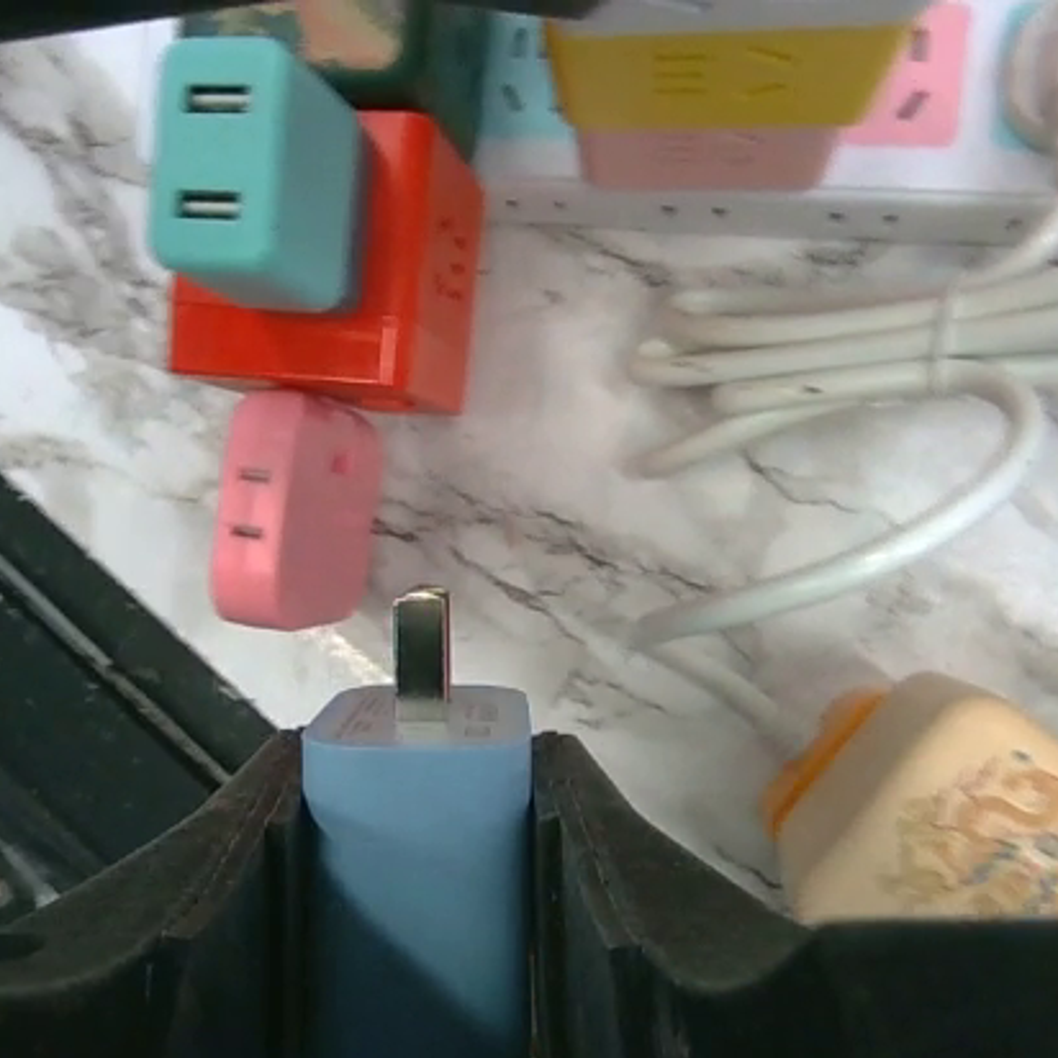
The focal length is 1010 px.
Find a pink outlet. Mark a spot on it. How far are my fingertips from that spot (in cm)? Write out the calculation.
Where the fingertips would meet: at (430, 755), depth: about 14.9 cm
Pink outlet: at (787, 160), depth: about 22.3 cm
Ahead = object depth - fingertip depth = 22.3 - 14.9 = 7.4 cm
Right of the fingertips: about 7.6 cm
Down from the fingertips: about -12.2 cm
Straight-line distance = sqrt(ahead^2 + right^2 + down^2) = sqrt(7.4^2 + 7.6^2 + (-12.2)^2) = 16.2 cm
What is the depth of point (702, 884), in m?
0.088
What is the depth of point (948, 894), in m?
0.180
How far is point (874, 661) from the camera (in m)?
0.269
